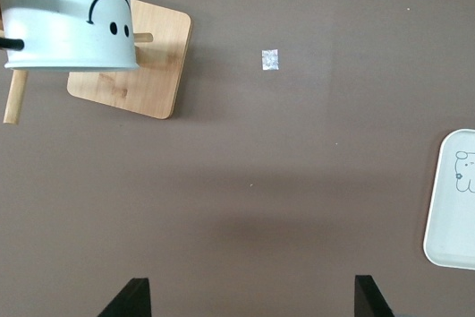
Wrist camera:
How close are the fingertips to the wooden block at pixel 145,91, distance-wise?
The straight-line distance between the gripper tips and the wooden block at pixel 145,91 is 0.429 m.
How much space is there between your fingertips and the white cup at pixel 70,20?
The straight-line distance between the gripper tips and the white cup at pixel 70,20 is 0.221 m.
